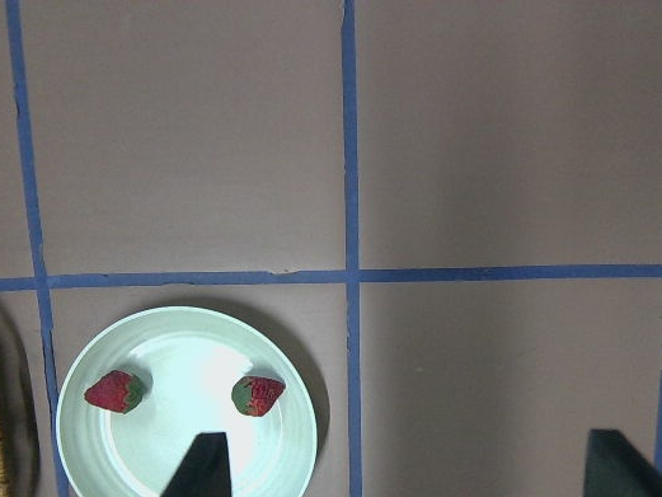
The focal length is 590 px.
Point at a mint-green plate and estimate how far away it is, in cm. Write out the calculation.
Pixel: (191, 352)
Edges: (64, 385), (313, 461)
Span in the image = sqrt((313 - 64)^2 + (461 - 385)^2) = 260 px
Physical span ≈ 19.4 cm
Depth = focal length * physical span / span in the image = 590 * 19.4 / 260 = 44.0 cm
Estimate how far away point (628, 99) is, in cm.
41.8
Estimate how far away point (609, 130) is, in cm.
42.2
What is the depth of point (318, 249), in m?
0.443
